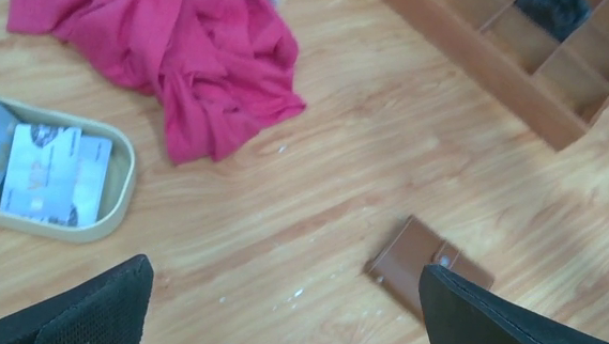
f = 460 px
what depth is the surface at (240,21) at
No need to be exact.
Approx. 51 centimeters.
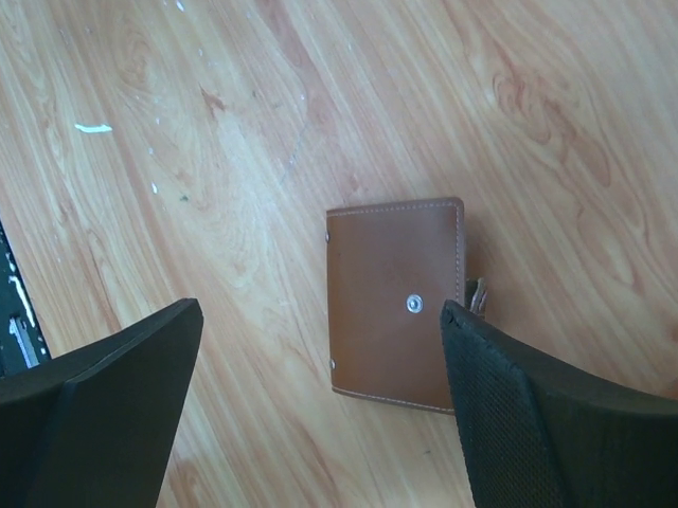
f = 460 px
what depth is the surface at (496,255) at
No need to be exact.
Approx. 25 centimeters.
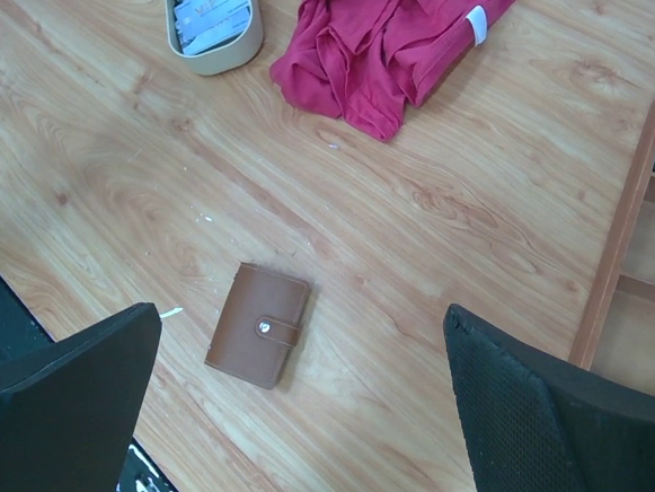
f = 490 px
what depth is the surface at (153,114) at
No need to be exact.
Approx. 57 centimeters.
